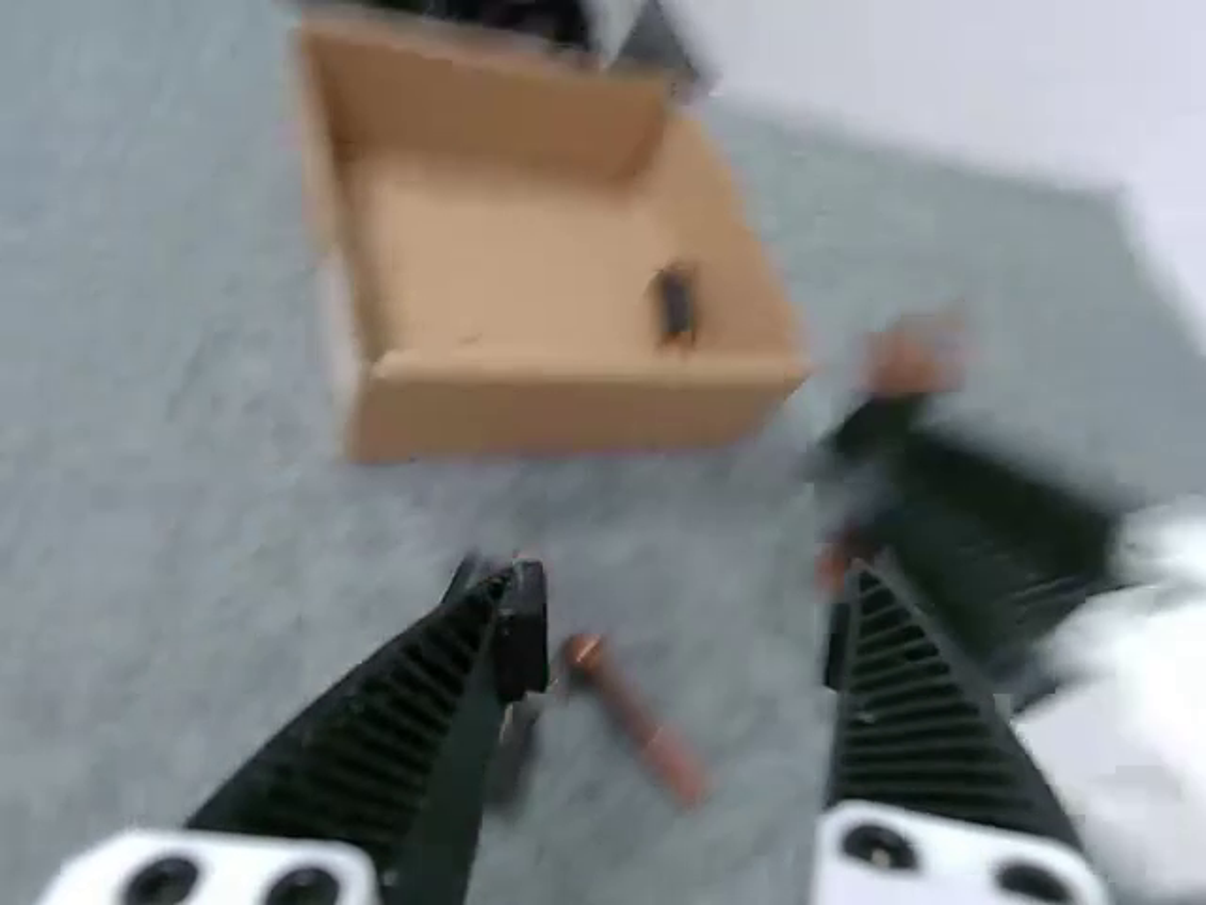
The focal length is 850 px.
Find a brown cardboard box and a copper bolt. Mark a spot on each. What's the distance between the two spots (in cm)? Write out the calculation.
Brown cardboard box: pixel (504, 193), depth ≈ 41.9 cm
Copper bolt: pixel (668, 755), depth ≈ 29.9 cm
Gap in the image plane ≈ 24.1 cm
Depth gap = 41.9 - 29.9 = 12.0 cm
Total distance = sqrt(gap in the image plane^2 + depth gap^2) = sqrt(24.1^2 + 12.0^2) = 26.9 cm
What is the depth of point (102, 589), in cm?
27.0
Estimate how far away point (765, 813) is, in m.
0.30
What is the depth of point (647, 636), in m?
0.32
